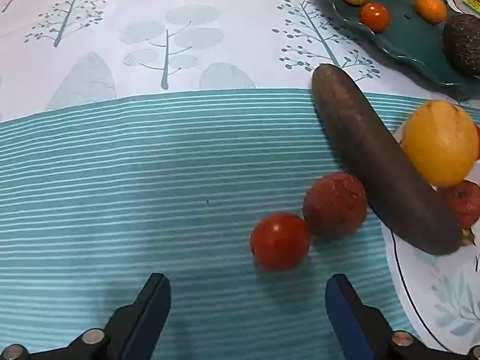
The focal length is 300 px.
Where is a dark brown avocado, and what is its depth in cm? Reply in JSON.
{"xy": [468, 40], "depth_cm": 18.7}
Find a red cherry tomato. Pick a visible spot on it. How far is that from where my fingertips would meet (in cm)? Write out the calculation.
Where the fingertips would meet: pixel (243, 281), depth ≈ 13.1 cm
Red cherry tomato: pixel (279, 242), depth ≈ 12.5 cm
Forward = object depth - fingertip depth = 12.5 - 13.1 = -0.6 cm
Right of the fingertips ≈ 1.5 cm
Down from the fingertips ≈ -1.9 cm
Total distance = √(forward² + right² + down²) = √((-0.6)² + 1.5² + (-1.9)²) = 2.5 cm
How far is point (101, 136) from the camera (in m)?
0.16
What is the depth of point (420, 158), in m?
0.15
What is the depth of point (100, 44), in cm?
18.7
